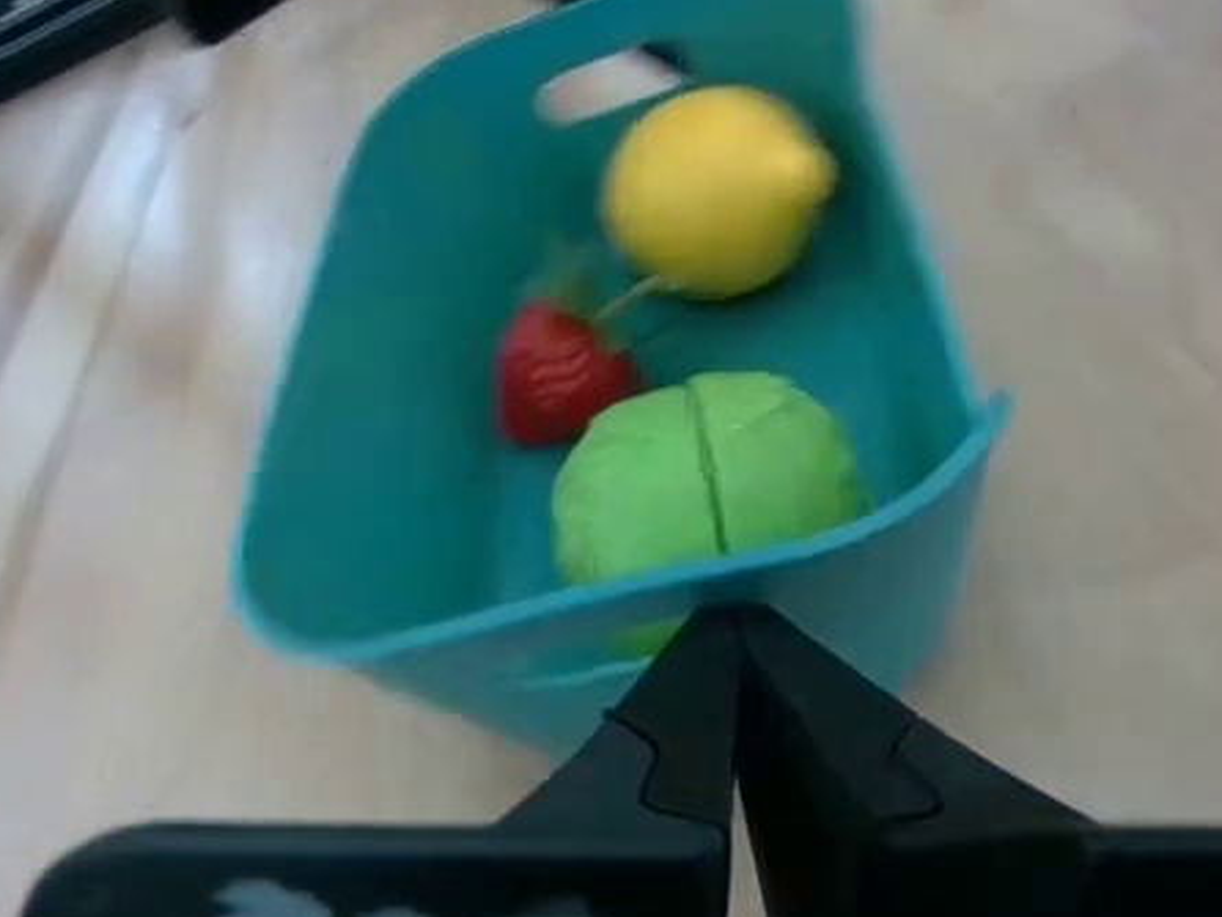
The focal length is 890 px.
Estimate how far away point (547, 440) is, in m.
0.194
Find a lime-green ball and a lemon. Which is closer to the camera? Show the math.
Lime-green ball: pixel (707, 473), depth: about 13.2 cm
Lemon: pixel (720, 171), depth: about 17.5 cm
Compare the depths: 13.2 < 17.5
Closer to the camera: lime-green ball
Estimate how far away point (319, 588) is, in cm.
14.1
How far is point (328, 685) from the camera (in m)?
0.189
